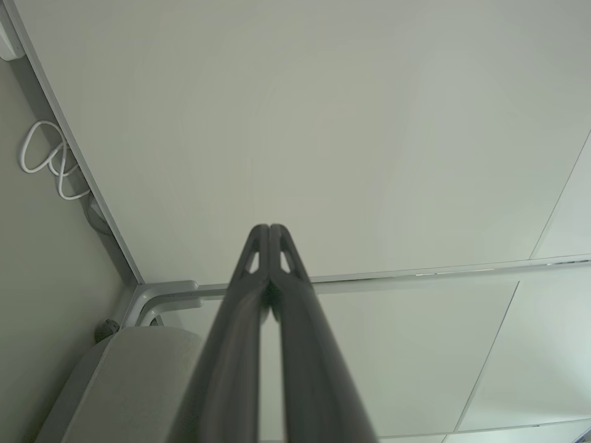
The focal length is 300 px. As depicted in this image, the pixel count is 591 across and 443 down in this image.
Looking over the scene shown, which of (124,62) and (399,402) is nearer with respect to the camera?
(124,62)

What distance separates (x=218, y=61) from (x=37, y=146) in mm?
447

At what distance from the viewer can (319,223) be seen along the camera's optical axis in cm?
78.5

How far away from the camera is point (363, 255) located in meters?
0.850

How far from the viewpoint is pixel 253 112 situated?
24.51 inches

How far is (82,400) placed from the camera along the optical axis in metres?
0.573

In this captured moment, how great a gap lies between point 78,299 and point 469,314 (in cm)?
113.0

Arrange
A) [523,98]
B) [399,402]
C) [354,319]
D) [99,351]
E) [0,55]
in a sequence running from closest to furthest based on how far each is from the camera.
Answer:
[0,55], [523,98], [99,351], [354,319], [399,402]

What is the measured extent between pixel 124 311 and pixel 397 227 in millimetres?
839

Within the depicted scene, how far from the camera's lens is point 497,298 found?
37.34 inches

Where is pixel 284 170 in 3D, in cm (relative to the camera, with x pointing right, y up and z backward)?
(-2.4, 11.8, -69.8)

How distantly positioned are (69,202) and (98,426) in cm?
50.1

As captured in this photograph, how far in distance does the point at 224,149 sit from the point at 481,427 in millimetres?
1691

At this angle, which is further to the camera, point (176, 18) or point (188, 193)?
point (188, 193)

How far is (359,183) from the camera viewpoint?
728 millimetres

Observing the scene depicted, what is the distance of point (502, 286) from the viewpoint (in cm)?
92.2

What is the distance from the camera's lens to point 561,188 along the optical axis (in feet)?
2.500

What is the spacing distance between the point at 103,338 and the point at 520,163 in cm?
112.7

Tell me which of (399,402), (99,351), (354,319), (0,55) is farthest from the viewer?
(399,402)

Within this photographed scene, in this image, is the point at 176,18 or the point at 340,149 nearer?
the point at 176,18

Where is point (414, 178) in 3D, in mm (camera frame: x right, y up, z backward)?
(282, 102, -728)

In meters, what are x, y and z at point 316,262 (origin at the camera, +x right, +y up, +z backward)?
(0.059, -0.115, -0.855)

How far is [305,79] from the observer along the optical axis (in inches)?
23.39
